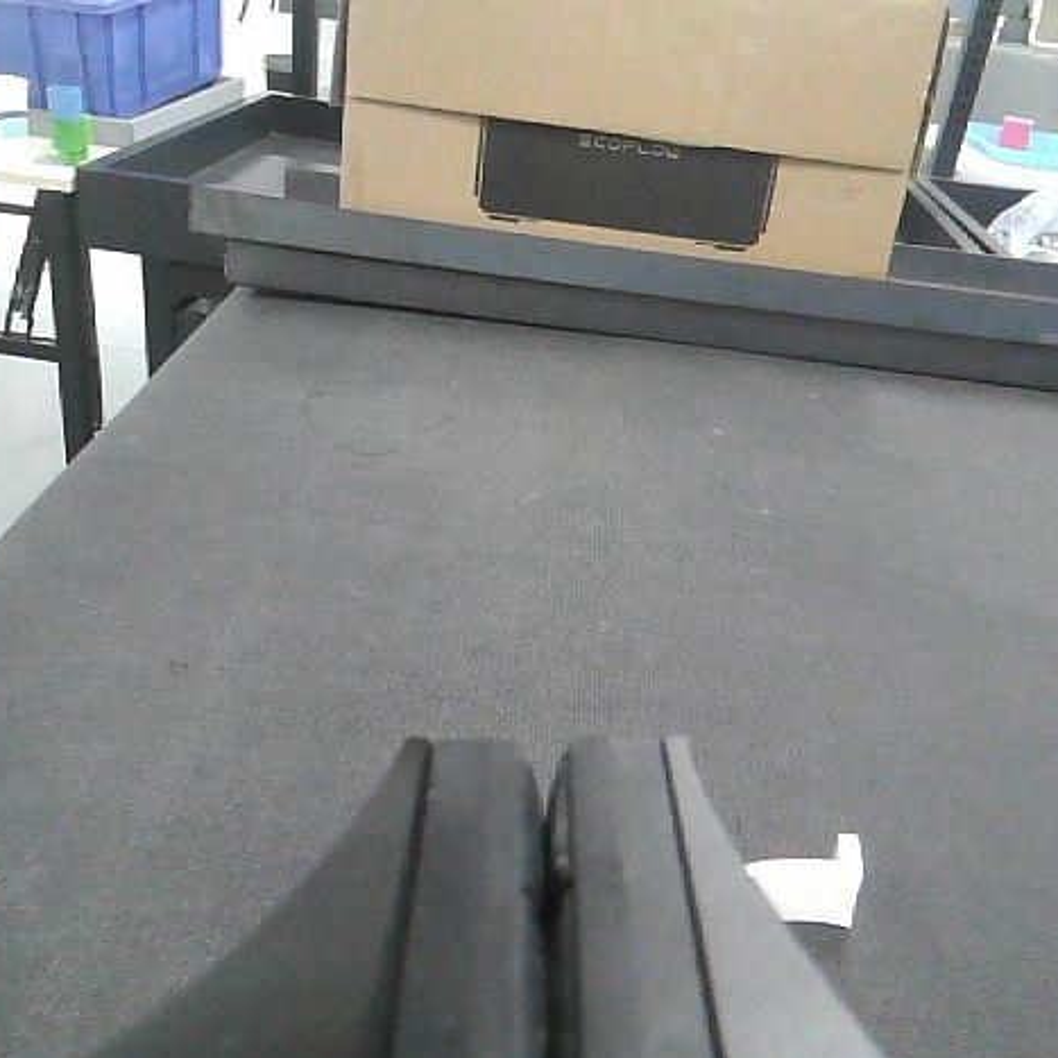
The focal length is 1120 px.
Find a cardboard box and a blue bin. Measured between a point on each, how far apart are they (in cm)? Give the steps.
Cardboard box: pixel (728, 130), depth ≈ 90.8 cm
Blue bin: pixel (134, 55), depth ≈ 152.8 cm
Gap across the image ≈ 75.0 cm
Depth gap = 152.8 − 90.8 = 62.0 cm
Total distance = √(gap across the image² + depth gap²) = √(75.0² + 62.0²) = 97.3 cm
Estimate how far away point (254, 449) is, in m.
0.72
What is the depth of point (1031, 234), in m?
1.66
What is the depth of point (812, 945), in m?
0.42
